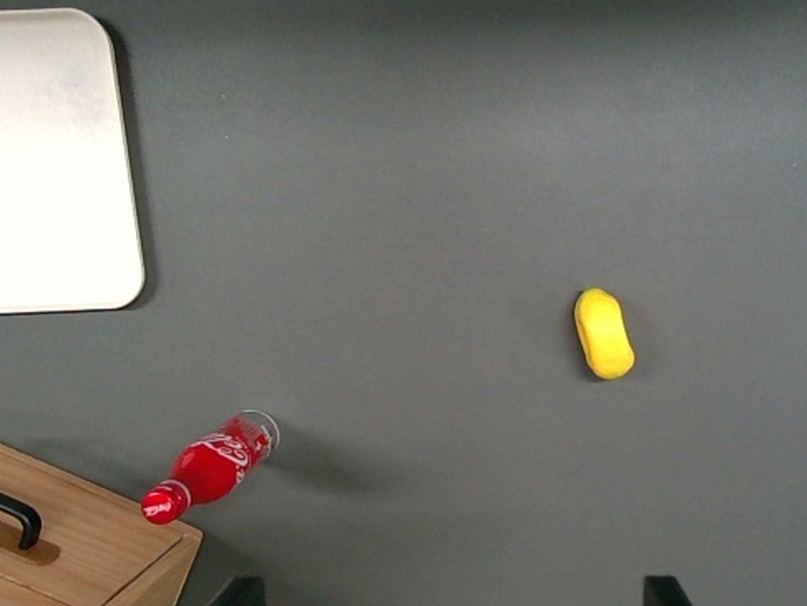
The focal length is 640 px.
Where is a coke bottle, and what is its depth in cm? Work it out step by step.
Position in the image: (211, 467)
Edge pixels: (188, 447), (229, 490)
Apparent size = √((229 - 188)² + (490 - 447)²) = 59 px
Real size ≈ 5.0 cm
Distance = focal length · real size / apparent size = 640 · 5.0 / 59 = 54.2 cm
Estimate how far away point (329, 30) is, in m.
0.577
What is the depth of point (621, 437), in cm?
64.9
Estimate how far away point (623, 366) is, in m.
0.591
